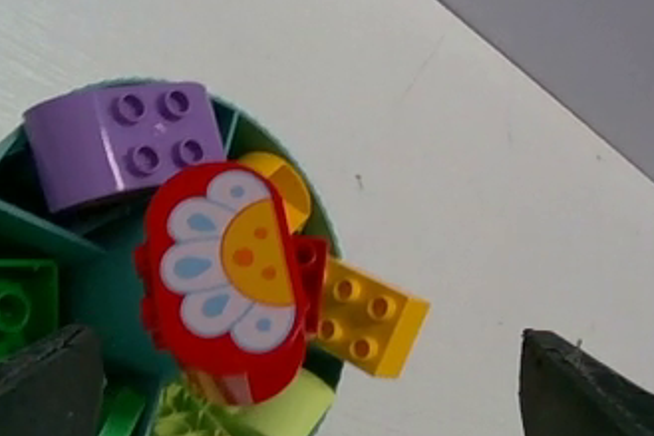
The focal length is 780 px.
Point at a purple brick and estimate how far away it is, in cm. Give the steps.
Pixel: (118, 140)
Opposite edges: (34, 159), (214, 114)
Apparent span = √((214 − 34)² + (159 − 114)²) = 186 px
Actual span ≈ 5.8 cm
Depth = focal length × actual span ÷ apparent span = 780 × 5.8 ÷ 186 = 24.3 cm
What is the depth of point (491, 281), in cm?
54.2
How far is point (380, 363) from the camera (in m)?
0.278
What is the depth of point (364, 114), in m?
0.486
